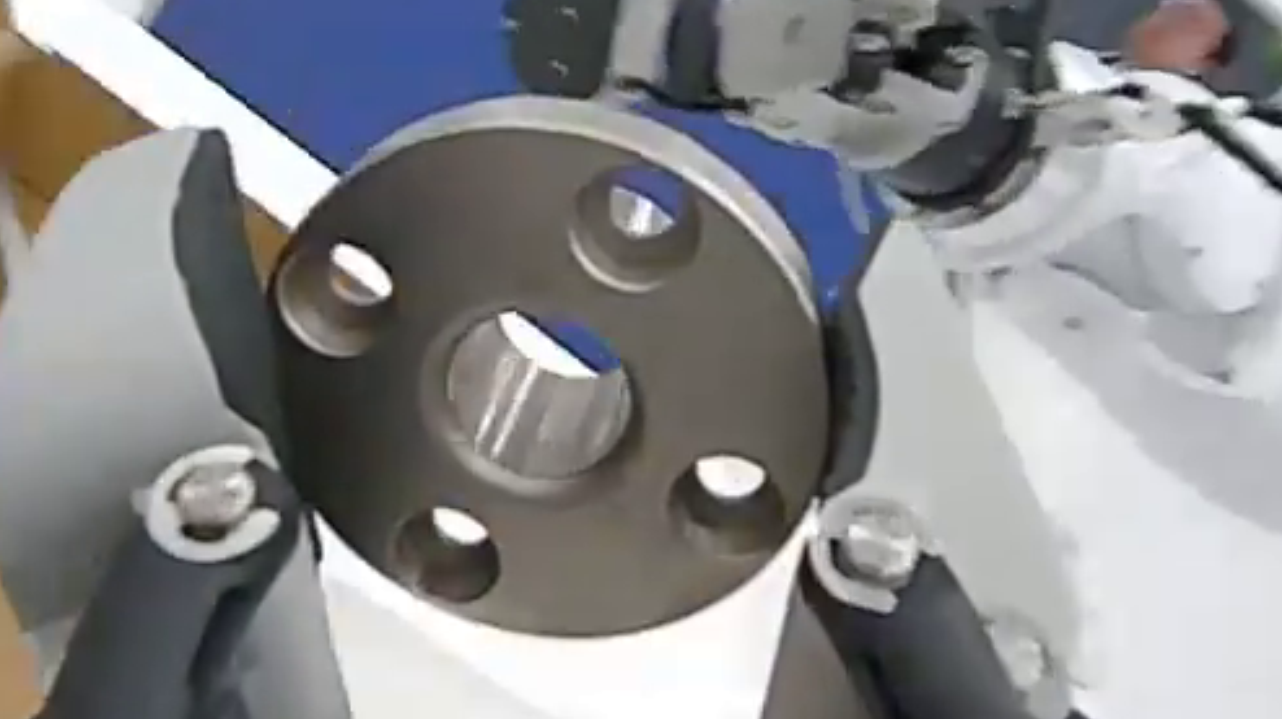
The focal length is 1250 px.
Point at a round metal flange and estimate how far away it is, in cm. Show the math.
Pixel: (592, 429)
Edges: (550, 99), (550, 634)
Size in the image = 634 - 99 = 535 px
Actual size ≈ 5.5 cm
Depth = focal length · actual size / size in the image = 1250 · 5.5 / 535 = 12.9 cm
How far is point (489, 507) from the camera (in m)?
0.123
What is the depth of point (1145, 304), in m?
0.427
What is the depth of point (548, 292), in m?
0.117
